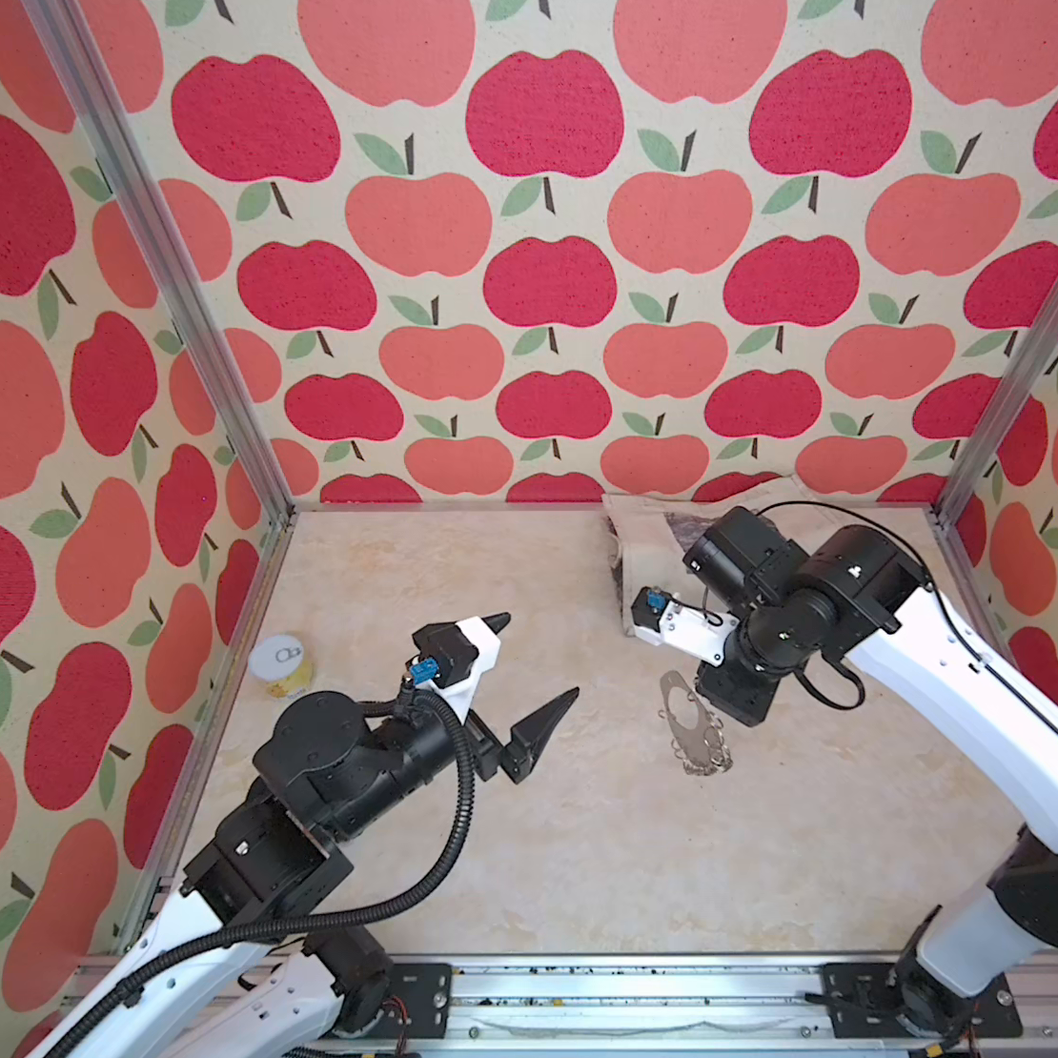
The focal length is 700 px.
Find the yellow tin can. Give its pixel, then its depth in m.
(278, 661), 0.972 m
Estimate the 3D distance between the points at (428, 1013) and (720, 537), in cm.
60.0
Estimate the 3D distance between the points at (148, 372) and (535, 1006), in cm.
91.5
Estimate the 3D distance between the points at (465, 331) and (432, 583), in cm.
39.8
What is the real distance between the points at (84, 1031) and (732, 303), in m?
1.029
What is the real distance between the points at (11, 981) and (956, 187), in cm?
137.3
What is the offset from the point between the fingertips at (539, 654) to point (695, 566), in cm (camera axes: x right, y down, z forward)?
12.8, -7.5, -3.4
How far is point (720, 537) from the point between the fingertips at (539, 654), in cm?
18.4
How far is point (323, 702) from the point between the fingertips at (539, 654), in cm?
19.5
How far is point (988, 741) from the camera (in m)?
0.443
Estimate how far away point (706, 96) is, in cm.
82.4
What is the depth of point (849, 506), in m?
1.256
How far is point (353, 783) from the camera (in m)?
0.466
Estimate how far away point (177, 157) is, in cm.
85.4
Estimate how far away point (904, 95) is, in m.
0.815
